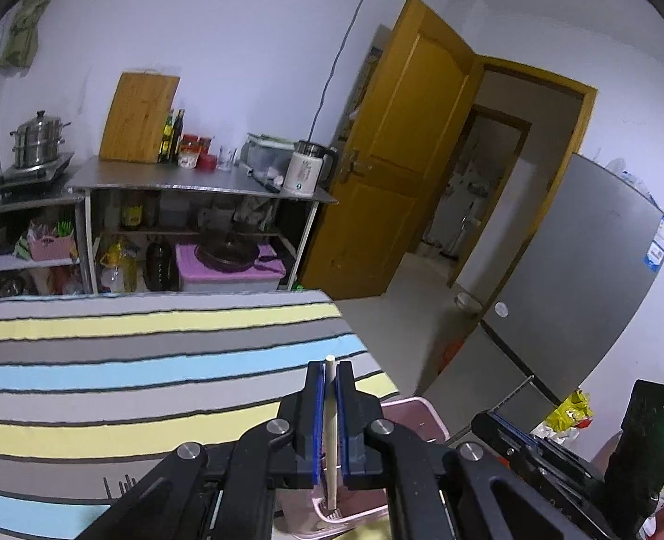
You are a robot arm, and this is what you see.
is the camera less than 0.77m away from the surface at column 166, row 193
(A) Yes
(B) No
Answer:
B
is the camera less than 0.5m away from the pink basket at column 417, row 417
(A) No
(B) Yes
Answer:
B
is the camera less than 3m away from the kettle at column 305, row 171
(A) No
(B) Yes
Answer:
B
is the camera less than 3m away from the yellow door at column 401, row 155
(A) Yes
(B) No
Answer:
A
